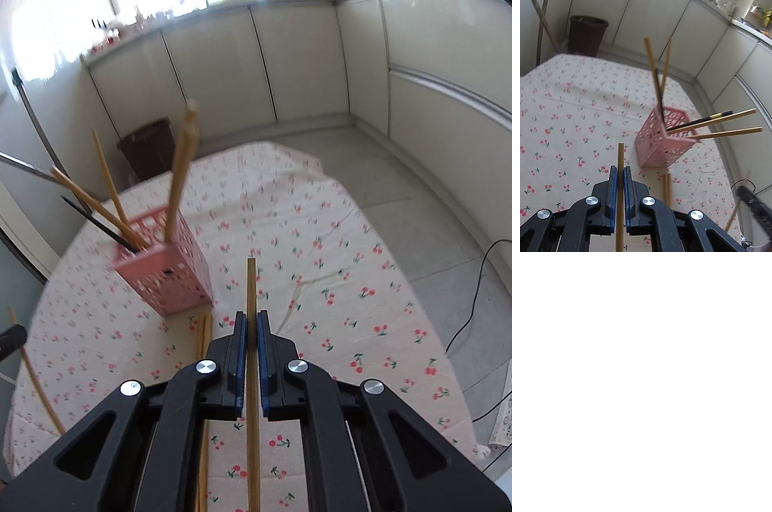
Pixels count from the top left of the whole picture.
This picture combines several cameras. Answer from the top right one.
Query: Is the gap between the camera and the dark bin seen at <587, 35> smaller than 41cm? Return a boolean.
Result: False
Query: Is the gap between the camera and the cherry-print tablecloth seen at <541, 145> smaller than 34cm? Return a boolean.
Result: True
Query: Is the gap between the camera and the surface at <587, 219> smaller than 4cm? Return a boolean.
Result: False
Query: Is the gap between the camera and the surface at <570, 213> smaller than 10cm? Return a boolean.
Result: True
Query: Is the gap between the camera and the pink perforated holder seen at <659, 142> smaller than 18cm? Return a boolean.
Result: False
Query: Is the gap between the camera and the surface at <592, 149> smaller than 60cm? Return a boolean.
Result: True
